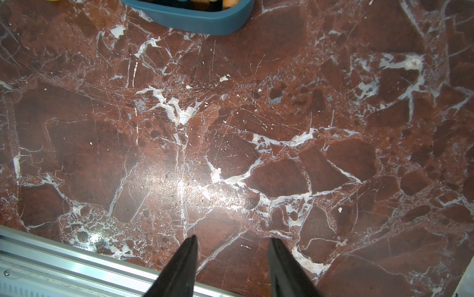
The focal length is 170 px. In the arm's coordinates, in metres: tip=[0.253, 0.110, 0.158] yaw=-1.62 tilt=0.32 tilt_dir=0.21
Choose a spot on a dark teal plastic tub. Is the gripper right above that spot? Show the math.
Dark teal plastic tub: pixel (218, 23)
Spot straight below the gripper: (241, 169)
Offset right in the image ~ -0.025 m
Offset up in the image ~ 0.156 m
Image right, in the arm's axes = (cos(yaw), sin(yaw)) = (cos(-1.62), sin(-1.62)) = (-0.049, -0.999)
Image up, in the arm's axes = (-sin(yaw), cos(yaw)) = (0.999, -0.049)
Move = offset right * image right + offset up * image up = -0.025 * (-0.049, -0.999) + 0.156 * (0.999, -0.049) = (0.157, 0.017) m
Goal = tip + move = (0.253, 0.110) + (0.157, 0.017) = (0.410, 0.127) m
Distance to move = sqrt(0.157**2 + 0.017**2) = 0.158 m
Lined up (within 0.02 m)? 0.158 >= 0.02, so no
